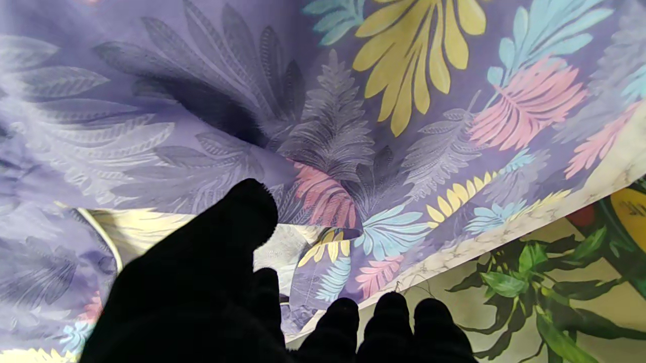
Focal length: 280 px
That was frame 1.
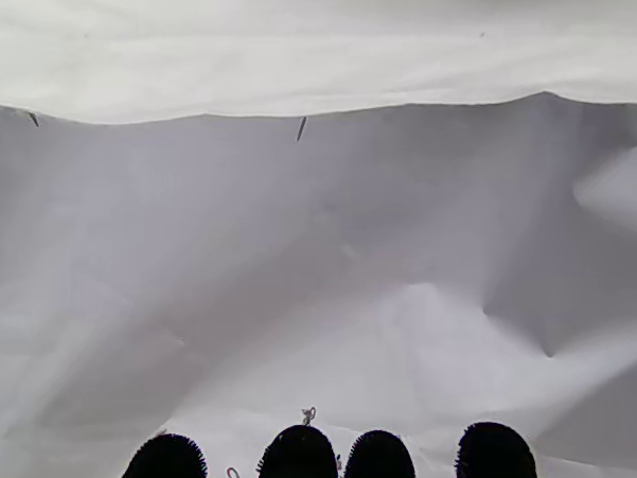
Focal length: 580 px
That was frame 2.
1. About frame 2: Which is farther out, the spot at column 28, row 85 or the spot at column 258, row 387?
The spot at column 258, row 387
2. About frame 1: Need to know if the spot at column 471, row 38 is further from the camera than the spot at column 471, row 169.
Nope
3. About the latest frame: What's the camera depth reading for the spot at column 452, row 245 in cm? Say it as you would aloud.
Seventy centimetres
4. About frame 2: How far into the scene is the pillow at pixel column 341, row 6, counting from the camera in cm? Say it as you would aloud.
Seventeen centimetres
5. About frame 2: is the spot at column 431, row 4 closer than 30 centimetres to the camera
Yep
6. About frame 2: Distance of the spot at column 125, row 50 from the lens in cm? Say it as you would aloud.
Twenty-one centimetres
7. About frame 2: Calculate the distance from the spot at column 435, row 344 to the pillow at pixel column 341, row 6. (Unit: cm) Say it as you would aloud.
Sixty centimetres
